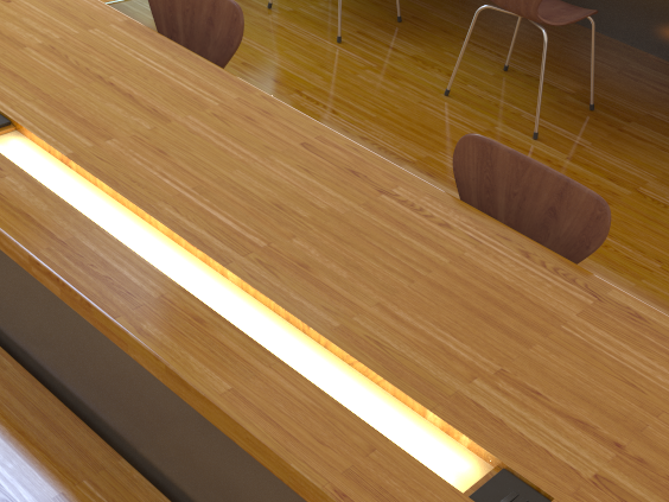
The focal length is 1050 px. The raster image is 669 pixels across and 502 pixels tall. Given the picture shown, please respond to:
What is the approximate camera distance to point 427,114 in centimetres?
375

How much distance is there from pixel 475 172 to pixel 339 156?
291 mm

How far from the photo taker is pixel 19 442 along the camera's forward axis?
1.94 m

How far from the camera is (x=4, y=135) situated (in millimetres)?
2264

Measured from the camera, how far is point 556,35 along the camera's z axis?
4.44 metres

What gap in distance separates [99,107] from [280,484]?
1106mm

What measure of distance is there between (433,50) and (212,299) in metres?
2.59

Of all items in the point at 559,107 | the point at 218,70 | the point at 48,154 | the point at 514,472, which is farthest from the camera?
the point at 559,107

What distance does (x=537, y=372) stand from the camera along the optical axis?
1722 millimetres

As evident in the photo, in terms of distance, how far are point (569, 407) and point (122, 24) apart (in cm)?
163

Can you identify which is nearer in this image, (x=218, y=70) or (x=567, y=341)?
(x=567, y=341)

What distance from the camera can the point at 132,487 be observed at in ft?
6.14

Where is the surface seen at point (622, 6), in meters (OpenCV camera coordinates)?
(1.20, -1.02, 4.37)

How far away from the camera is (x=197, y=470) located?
177 centimetres

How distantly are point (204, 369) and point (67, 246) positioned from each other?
0.42 m

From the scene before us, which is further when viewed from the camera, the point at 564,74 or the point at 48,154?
the point at 564,74

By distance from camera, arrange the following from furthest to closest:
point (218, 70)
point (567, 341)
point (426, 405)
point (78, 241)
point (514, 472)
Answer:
point (218, 70) → point (78, 241) → point (567, 341) → point (426, 405) → point (514, 472)

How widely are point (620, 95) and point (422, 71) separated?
767 mm

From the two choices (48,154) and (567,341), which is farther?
(48,154)

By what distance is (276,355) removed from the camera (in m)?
1.75

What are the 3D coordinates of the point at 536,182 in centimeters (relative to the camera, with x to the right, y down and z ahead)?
(41, -14, 212)

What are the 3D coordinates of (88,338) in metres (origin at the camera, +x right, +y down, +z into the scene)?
(-0.43, 0.16, 1.88)

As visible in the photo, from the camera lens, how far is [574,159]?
3.57 m
